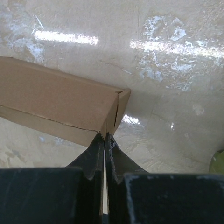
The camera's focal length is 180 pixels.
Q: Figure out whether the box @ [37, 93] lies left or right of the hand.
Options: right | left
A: left
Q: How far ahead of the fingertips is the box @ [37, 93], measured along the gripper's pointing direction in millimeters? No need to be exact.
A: 18 millimeters
